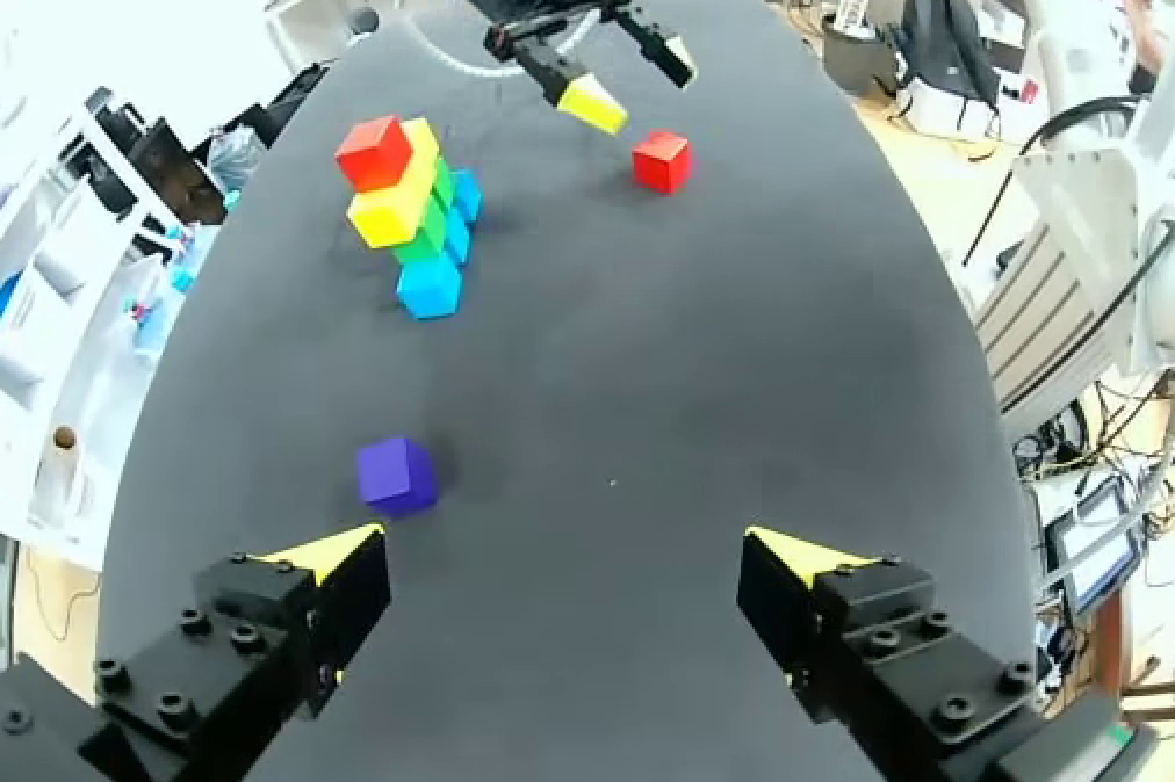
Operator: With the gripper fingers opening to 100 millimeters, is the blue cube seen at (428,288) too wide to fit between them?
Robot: No
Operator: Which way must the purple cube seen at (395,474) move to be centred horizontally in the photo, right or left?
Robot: Right
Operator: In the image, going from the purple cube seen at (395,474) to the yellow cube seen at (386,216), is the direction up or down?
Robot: Up
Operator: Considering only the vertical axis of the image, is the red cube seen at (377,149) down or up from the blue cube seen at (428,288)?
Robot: Up
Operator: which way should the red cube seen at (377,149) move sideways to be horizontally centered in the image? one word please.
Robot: Right
